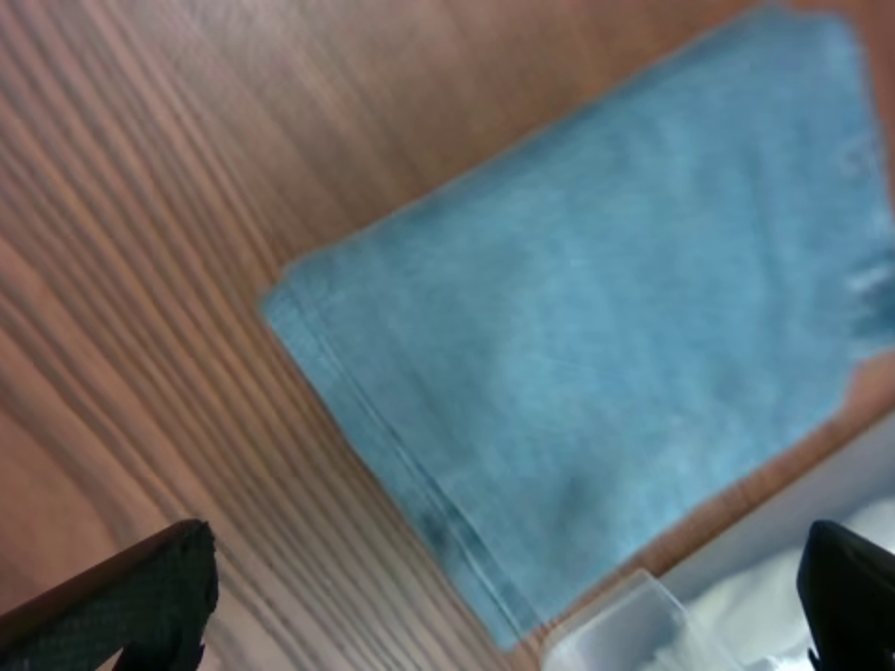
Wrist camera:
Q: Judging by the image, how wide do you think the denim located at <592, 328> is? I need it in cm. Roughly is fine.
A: 22 centimetres.
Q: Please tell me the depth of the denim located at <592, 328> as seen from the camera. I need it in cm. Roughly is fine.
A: 21 centimetres.
